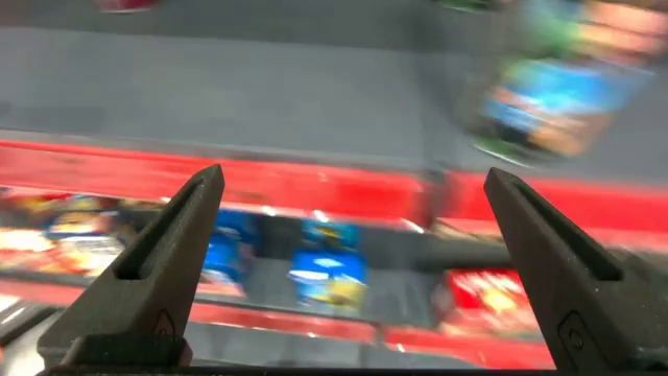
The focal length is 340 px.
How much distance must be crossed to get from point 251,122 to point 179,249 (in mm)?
204

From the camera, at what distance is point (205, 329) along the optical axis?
0.87 m

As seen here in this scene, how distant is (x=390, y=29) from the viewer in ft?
1.19

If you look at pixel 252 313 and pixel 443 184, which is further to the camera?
pixel 252 313

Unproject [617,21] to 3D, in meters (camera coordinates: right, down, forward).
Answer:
(0.147, -0.085, 0.173)

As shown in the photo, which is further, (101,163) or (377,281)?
(377,281)

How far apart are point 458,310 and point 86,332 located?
0.51 m

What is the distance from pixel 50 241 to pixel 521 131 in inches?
24.98

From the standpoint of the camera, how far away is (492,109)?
0.785ft

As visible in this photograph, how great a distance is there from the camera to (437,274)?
2.048ft

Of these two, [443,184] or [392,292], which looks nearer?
[443,184]

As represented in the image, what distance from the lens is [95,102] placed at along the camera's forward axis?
0.28m

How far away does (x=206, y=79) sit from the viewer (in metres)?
0.30

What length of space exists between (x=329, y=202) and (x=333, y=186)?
0.01 metres

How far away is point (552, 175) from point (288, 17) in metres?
0.30

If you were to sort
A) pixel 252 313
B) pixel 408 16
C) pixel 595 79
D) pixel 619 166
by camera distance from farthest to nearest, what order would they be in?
1. pixel 252 313
2. pixel 408 16
3. pixel 619 166
4. pixel 595 79

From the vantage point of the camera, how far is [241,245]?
555 mm

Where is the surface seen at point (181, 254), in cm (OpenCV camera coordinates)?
(-3.8, 1.7, 8.6)

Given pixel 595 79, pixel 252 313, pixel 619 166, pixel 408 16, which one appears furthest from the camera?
pixel 252 313

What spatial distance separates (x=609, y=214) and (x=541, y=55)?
13.7 centimetres

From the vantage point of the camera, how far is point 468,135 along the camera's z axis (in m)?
0.27

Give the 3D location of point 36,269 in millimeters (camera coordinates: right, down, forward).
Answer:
(-523, 146, 601)

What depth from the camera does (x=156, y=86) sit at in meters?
0.30
